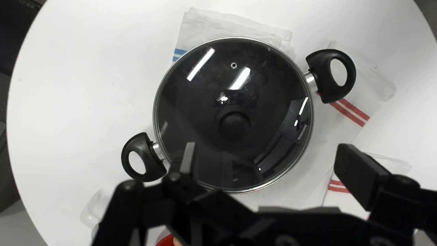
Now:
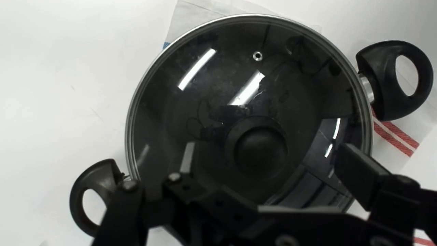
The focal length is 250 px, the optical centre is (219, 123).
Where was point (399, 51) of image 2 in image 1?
[332, 56]
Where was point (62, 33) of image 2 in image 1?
[102, 44]
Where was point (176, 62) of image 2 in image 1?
[183, 68]
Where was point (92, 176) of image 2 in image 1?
[133, 143]
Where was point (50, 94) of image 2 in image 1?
[97, 88]
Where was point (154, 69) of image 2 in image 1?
[169, 74]
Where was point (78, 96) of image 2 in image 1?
[116, 89]
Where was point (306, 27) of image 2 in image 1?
[268, 43]
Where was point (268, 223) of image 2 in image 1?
on the gripper
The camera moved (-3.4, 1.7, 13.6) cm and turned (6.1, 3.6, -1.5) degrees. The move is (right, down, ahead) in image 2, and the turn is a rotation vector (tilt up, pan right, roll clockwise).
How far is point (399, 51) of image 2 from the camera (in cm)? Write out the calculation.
In image 1: (332, 56)
Lens distortion: small
With the camera's turn undone = (332, 56) rotated by (-6.1, -3.6, 1.5) degrees = (313, 88)
Disparity in x = 313 - 399 = -86 px
Pixels from centre = 313 - 219 = 94 px
Depth = (focal length * move right - pixels from centre * move ahead) / disparity = (250 * (-3.4) - 94 * 13.6) / (-86) = (-850 - 1278.4) / (-86) = -2128.4 / (-86) = 24.7 cm
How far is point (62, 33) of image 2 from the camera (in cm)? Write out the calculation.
In image 1: (102, 44)
Lens distortion: small
With the camera's turn undone = (102, 44) rotated by (-6.1, -3.6, 1.5) degrees = (88, 67)
Disparity in y = 67 - 33 = 34 px
Pixels from centre = 67 - 123 = -56 px
Depth = (focal length * move down - pixels from centre * move ahead) / disparity = (250 * 1.7 - (-56) * 13.6) / 34 = (425 - (-761.6)) / 34 = 1186.6 / 34 = 34.9 cm
